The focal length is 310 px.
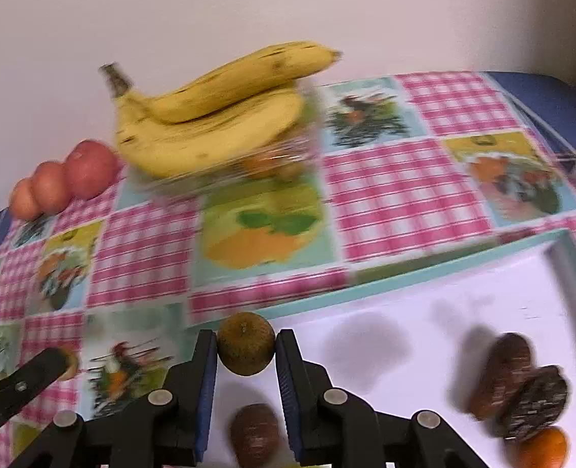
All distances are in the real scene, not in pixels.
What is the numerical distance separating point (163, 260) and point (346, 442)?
241 mm

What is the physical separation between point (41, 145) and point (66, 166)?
135 millimetres

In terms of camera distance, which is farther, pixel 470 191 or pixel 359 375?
pixel 470 191

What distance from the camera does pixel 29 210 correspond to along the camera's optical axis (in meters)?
0.357

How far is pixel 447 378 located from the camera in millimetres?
163

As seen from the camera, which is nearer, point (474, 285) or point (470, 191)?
point (474, 285)

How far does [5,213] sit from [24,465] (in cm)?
66.9

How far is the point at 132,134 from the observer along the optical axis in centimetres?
24.4

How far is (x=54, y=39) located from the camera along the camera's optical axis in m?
0.252

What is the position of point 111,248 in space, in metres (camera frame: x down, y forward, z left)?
(0.013, 0.290, 0.186)

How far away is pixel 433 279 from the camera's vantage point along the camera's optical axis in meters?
0.185

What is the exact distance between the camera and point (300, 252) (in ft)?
0.772

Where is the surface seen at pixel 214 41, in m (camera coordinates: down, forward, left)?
(-0.228, 0.306, 0.076)

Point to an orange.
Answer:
[543,453]

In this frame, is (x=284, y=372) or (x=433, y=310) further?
(x=433, y=310)

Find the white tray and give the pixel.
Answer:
[447, 261]

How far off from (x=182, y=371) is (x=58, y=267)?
323mm

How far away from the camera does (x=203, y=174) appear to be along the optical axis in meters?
0.257

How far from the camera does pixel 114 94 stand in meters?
0.245
